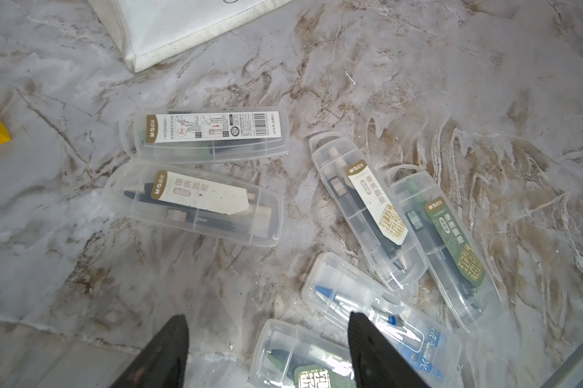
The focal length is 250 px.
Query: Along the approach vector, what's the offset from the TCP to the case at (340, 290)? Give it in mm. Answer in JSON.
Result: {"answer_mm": 77}
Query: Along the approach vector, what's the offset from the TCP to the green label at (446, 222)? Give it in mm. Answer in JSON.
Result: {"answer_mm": 116}
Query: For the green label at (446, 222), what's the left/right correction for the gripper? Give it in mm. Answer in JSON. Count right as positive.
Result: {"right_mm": 151}
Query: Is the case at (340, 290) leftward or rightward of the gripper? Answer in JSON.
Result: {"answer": "right"}
